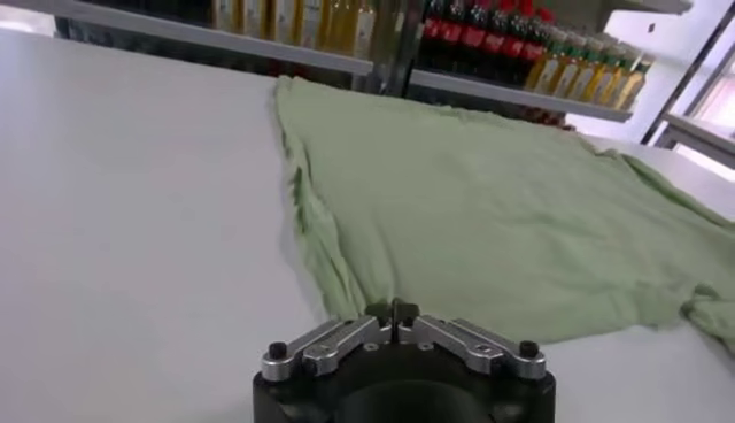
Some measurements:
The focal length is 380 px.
Q1. depth check: the spot at (315, 348) beyond the spot at (22, 127)? Write 1 for yes and 0 for no.
A1. 0

Q2. Tell me the distance from the viewpoint to the shirt located at (482, 206). Give it in cm.
A2. 37.7

Q3. Report the point-to-point distance between the shirt located at (482, 206) and the spot at (621, 308). Give it in cm.
A3. 14.4

Q4. Depth reading at the spot at (621, 308) (cm)?
A4. 29.7

Q5. Tell me the distance between the camera and the spot at (165, 285). Give it in cm.
A5. 22.0

Q6. Assess if the spot at (365, 51) is at a larger distance from the camera than the spot at (62, 290). Write 1 for yes and 0 for no.
A6. 1

Q7. Compute the norm of the vector from the spot at (165, 285) to the spot at (62, 290). Give it in cm.
A7. 5.0

